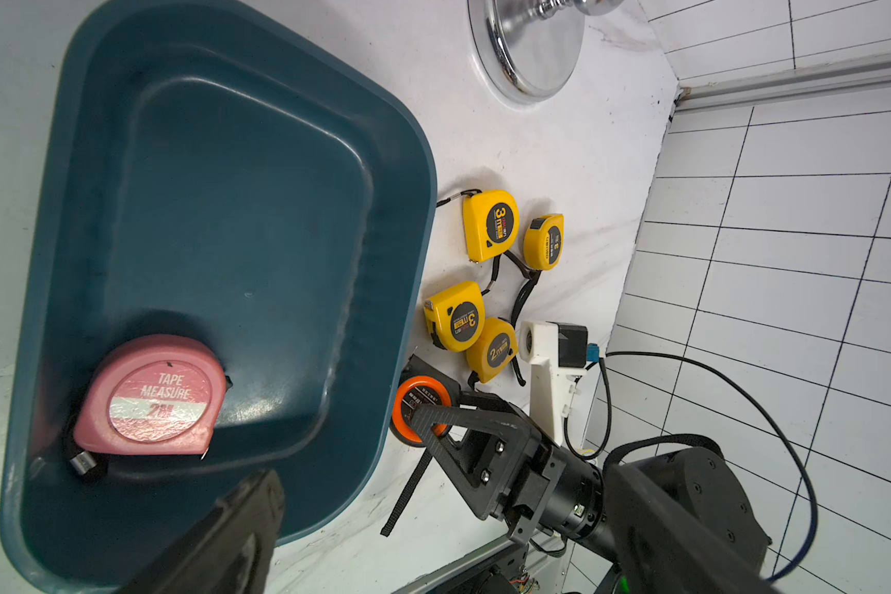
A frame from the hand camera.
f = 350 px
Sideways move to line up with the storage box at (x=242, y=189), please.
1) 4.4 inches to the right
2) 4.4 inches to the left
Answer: 2
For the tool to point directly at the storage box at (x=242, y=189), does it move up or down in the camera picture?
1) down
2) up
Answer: 2
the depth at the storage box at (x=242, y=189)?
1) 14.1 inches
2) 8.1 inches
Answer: 2
